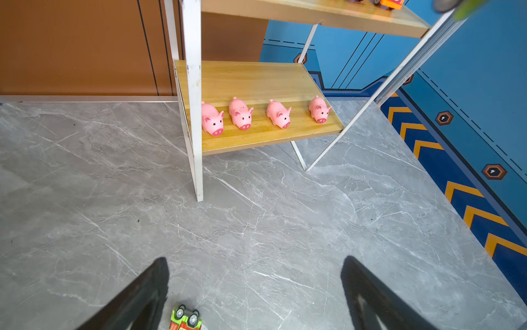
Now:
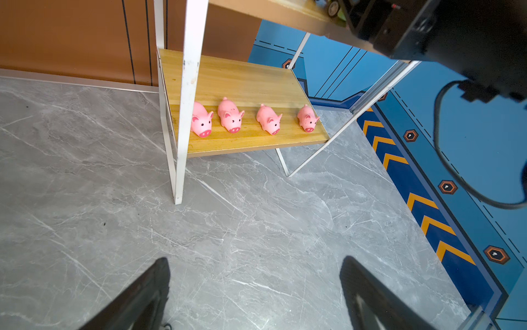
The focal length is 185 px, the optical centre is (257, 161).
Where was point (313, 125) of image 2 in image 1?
[325, 116]
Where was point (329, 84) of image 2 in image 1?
[345, 73]
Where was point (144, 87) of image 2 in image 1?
[166, 97]
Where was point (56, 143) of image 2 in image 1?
[97, 153]
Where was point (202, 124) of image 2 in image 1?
[214, 124]
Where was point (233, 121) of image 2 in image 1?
[243, 118]
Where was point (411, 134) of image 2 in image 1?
[444, 117]
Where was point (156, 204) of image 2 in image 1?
[181, 202]
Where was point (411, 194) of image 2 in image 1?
[449, 182]
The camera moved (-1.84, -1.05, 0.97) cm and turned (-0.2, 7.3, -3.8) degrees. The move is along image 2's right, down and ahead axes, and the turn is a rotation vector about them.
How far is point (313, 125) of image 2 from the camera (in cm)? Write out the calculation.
In image 1: (325, 116)
Lens distortion: small
With the camera's turn undone = (325, 116) rotated by (0.2, -7.3, 3.8) degrees = (302, 121)
Shift in x = 302 − 313 = -11 px
Pixels from centre = 302 − 257 = 45 px
Depth = (focal length × move right − pixels from centre × move ahead) / shift = (185 × (-1.84) − 45 × 0.97) / (-11) = (-340.4 − 43.65) / (-11) = -384.05 / (-11) = 34.9 cm
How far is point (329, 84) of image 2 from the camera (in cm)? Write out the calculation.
In image 1: (345, 73)
Lens distortion: small, but non-square pixels can throw off triangulation
Depth by eye ≈ 69.7 cm
